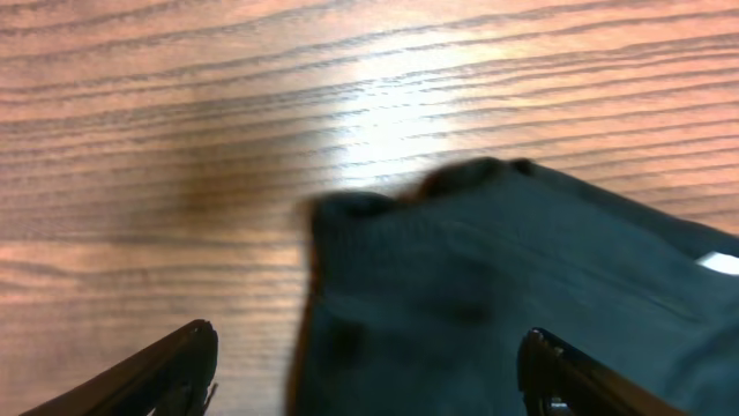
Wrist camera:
- Does dragging the dark fabric near [522, 250] leftward take it away from the middle of the image?
A) yes B) no
- B)
- Would it be wrong to say the part of the dark fabric near [522, 250] is in the right half of the picture?
A) no B) yes
- A)
